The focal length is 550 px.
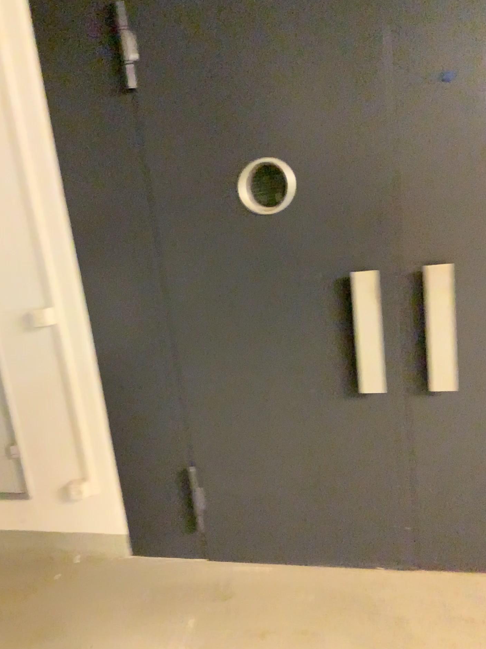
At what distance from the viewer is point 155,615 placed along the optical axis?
212 cm

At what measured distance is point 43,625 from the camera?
2138mm

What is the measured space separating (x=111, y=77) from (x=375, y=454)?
1704mm

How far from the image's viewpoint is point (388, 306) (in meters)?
1.94

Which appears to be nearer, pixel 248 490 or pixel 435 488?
pixel 435 488

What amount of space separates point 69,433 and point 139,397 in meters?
0.39

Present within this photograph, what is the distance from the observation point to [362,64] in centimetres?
178

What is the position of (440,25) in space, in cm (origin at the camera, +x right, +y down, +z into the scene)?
(61, -93, 171)

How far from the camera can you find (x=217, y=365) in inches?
85.7

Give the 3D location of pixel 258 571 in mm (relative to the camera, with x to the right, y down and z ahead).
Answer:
(65, 1015, 2280)

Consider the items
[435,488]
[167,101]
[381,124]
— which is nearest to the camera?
[381,124]

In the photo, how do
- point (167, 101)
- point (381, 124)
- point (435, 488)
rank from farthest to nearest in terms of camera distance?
point (435, 488) > point (167, 101) > point (381, 124)

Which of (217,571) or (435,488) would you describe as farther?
(217,571)

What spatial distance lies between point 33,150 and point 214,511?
1.63 m

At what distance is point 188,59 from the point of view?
1.90m

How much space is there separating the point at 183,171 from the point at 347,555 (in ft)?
5.40

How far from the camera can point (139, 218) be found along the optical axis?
82.8 inches

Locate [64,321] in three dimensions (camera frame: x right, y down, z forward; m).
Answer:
(-0.74, -0.01, 2.28)

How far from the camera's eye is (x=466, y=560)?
2.14m

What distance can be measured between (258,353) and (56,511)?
50.1 inches

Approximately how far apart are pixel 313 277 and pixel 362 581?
1.20 metres

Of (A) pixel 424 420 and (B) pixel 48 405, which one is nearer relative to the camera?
(A) pixel 424 420

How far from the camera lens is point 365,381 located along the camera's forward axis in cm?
200
